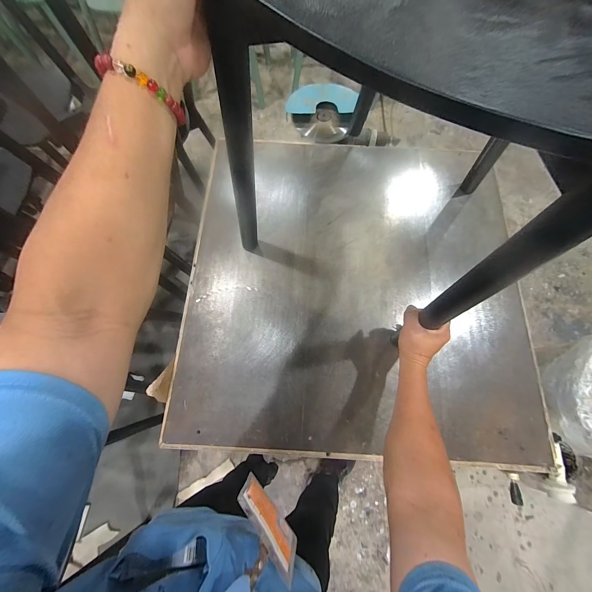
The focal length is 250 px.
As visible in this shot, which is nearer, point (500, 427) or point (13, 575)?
point (13, 575)

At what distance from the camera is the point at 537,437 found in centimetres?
51.3

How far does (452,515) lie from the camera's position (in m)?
0.297

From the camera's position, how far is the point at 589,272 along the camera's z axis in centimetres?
149.7

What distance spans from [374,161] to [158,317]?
1130 mm

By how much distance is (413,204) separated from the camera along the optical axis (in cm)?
67.6

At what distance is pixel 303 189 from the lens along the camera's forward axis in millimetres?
694

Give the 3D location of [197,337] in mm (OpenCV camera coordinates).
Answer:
(-224, 93, 573)

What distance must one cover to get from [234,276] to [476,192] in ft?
2.208

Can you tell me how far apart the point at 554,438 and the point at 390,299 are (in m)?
0.432

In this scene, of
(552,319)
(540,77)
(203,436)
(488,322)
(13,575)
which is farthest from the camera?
(552,319)

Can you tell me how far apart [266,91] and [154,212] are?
2.068m

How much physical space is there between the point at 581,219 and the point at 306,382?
47.0cm

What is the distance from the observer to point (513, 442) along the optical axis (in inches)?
20.01

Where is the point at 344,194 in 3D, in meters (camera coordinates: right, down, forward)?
(0.135, -0.280, 0.701)

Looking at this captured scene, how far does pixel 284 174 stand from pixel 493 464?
82.2 centimetres

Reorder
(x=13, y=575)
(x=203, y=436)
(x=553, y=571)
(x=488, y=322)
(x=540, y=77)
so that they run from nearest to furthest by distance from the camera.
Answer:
(x=13, y=575) < (x=540, y=77) < (x=203, y=436) < (x=488, y=322) < (x=553, y=571)

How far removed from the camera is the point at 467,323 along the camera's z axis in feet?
1.915

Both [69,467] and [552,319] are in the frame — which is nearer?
[69,467]

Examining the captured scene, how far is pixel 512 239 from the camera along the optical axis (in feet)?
0.855

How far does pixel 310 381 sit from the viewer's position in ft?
1.791

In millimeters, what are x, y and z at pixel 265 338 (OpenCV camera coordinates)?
(-68, 96, 574)

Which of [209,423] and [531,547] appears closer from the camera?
[209,423]
